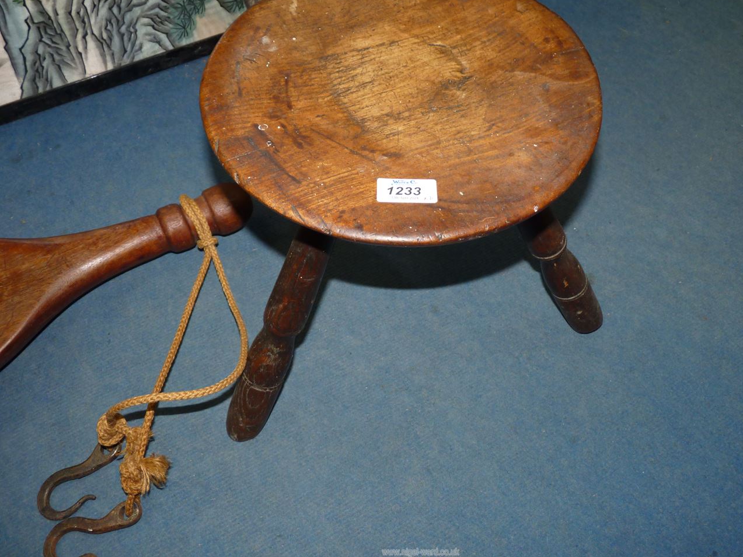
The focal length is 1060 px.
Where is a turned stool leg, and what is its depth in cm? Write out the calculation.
Pixel: (277, 333)
Opposite edges: (237, 441), (318, 233)
Size in the image = √((318 - 237)² + (441 - 233)²) = 223 px
True size ≈ 16.4 cm
Depth = focal length · true size / size in the image = 1060 · 16.4 / 223 = 78.0 cm
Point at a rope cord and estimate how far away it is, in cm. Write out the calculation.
Pixel: (139, 437)
Opposite edges: (127, 515), (215, 240)
Size in the image = √((215 - 127)² + (515 - 240)²) = 289 px
True size ≈ 21.7 cm
Depth = focal length · true size / size in the image = 1060 · 21.7 / 289 = 79.6 cm
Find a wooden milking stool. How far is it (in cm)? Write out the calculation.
Pixel: (399, 131)
Opposite edges: (258, 198), (578, 40)
Size in the image = √((578 - 258)² + (198 - 40)²) = 357 px
True size ≈ 24.6 cm
Depth = focal length · true size / size in the image = 1060 · 24.6 / 357 = 73.0 cm
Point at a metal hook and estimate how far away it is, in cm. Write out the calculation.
Pixel: (72, 475)
Opposite edges: (39, 511), (118, 444)
Size in the image = √((118 - 39)² + (511 - 444)²) = 104 px
True size ≈ 8.0 cm
Depth = focal length · true size / size in the image = 1060 · 8.0 / 104 = 81.5 cm
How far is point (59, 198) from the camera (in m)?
0.969
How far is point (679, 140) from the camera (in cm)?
105.4
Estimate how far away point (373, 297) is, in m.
0.926
